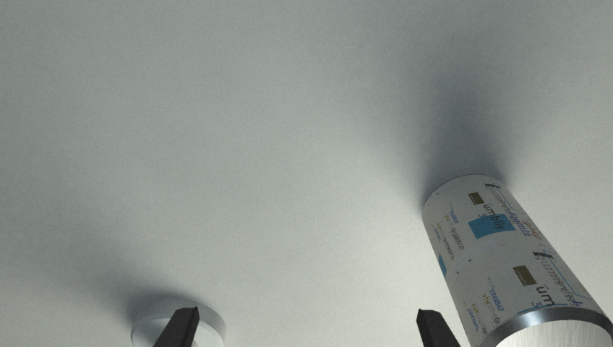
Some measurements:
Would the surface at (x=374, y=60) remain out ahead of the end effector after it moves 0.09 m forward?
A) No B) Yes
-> B)
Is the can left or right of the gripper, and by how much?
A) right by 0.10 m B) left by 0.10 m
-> A)
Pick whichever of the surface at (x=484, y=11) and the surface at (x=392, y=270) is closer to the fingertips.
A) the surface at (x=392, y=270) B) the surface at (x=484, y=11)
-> B)
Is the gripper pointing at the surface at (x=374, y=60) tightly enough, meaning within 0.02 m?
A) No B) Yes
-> A)
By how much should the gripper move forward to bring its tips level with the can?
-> 0.07 m
